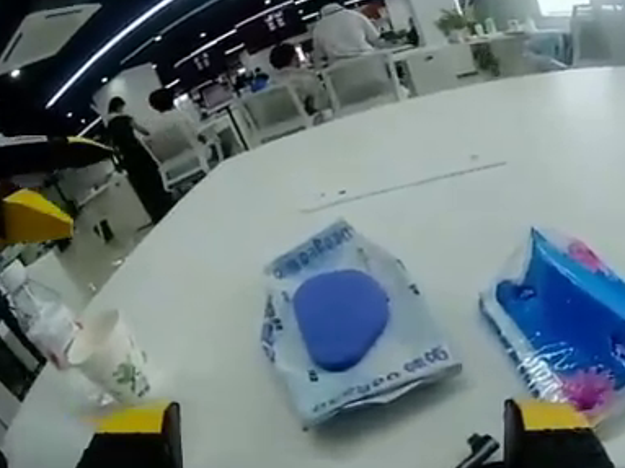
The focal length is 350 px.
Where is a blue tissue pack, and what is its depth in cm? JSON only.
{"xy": [354, 339], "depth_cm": 24.6}
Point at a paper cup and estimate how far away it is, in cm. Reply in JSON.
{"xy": [103, 354], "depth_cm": 23.2}
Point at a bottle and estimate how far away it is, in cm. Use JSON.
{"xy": [46, 318], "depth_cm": 23.8}
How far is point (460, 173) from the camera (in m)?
0.42
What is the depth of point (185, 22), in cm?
389.0
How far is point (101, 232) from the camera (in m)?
4.04
